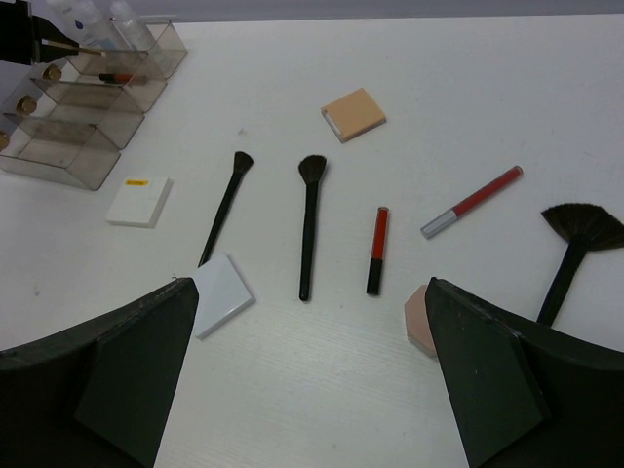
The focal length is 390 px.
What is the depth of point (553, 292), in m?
0.353
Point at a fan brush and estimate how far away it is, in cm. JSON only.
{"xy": [580, 239], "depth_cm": 37.0}
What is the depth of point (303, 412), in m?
0.362
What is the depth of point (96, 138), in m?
0.557
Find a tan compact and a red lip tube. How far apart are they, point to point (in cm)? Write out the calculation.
Tan compact: pixel (353, 114), depth ≈ 51.4 cm
Red lip tube: pixel (377, 249), depth ≈ 41.4 cm
Offset in the image plane ≈ 17.6 cm
Depth offset = 51.4 - 41.4 = 10.0 cm
Distance = sqrt(offset in the image plane^2 + depth offset^2) = sqrt(17.6^2 + 10.0^2) = 20.2 cm
